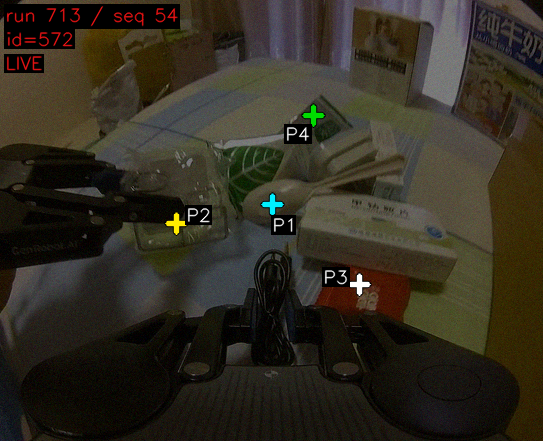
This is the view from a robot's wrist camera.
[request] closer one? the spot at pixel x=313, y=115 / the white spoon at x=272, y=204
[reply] white spoon at x=272, y=204
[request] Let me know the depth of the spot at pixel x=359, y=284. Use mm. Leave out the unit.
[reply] 159
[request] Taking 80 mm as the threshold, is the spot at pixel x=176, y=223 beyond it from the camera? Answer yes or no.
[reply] Yes
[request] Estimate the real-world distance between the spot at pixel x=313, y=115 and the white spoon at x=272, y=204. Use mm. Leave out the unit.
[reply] 135
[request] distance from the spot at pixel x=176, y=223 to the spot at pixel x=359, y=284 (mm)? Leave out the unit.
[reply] 131
